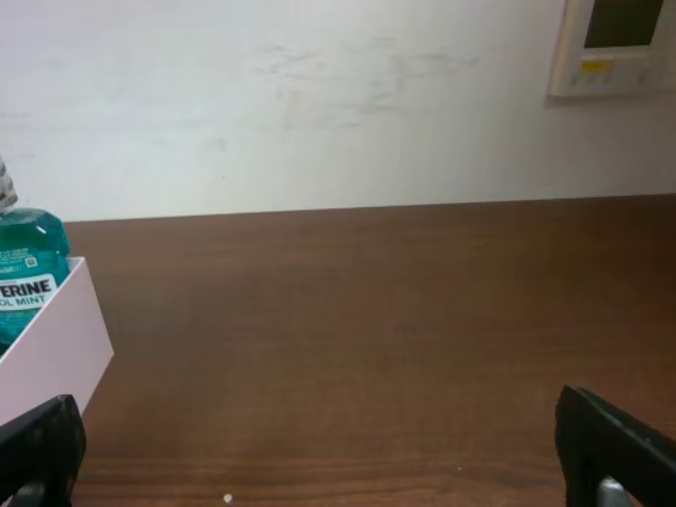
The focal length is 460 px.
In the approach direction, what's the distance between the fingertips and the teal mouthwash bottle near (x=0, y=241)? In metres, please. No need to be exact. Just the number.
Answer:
0.19
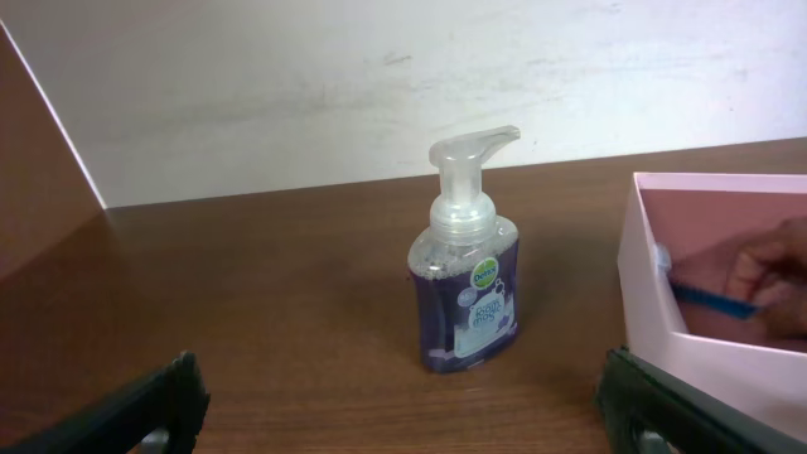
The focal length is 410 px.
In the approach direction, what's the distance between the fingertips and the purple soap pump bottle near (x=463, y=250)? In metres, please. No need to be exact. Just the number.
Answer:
0.15
